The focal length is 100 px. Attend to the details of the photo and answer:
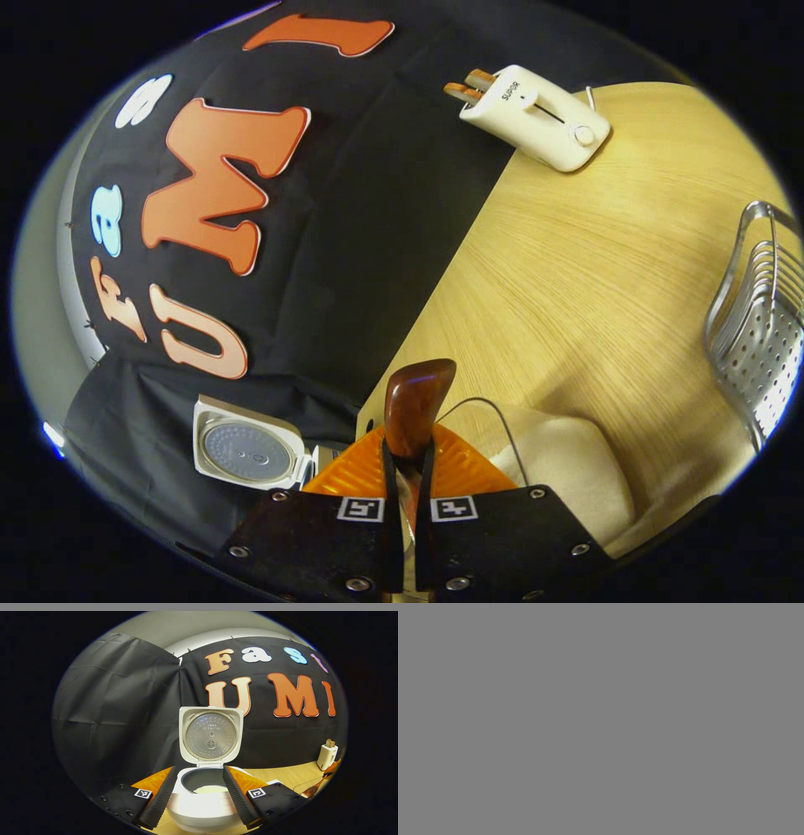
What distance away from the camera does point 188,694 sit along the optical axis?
90.4 centimetres

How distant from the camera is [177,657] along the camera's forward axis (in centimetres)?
113.8

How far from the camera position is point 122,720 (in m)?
0.477

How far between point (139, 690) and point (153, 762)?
59.8cm

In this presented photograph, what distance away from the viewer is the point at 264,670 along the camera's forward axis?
0.461 metres

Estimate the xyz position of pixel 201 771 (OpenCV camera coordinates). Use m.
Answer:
(0.010, 0.213, 0.355)

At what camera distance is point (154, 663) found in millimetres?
739

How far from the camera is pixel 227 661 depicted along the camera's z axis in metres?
0.651

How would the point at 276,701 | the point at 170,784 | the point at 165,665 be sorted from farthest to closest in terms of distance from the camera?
the point at 165,665 > the point at 276,701 > the point at 170,784

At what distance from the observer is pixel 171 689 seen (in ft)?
2.843

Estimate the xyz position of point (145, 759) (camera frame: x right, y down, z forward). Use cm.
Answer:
(-36.1, 26.8, 57.1)

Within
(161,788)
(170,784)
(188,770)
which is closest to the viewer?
(161,788)

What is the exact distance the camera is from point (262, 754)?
517 millimetres

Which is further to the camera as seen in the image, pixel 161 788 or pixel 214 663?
pixel 214 663

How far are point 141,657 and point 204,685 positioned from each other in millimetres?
695

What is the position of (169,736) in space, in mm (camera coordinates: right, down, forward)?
(-223, 103, 743)

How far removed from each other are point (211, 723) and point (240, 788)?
300 mm

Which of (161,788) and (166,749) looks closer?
(161,788)

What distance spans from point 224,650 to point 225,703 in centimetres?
65.8

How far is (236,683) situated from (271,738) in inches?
18.35

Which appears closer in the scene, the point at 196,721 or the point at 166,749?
the point at 196,721

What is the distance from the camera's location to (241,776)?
0.105 meters

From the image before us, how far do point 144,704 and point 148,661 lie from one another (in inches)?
20.70
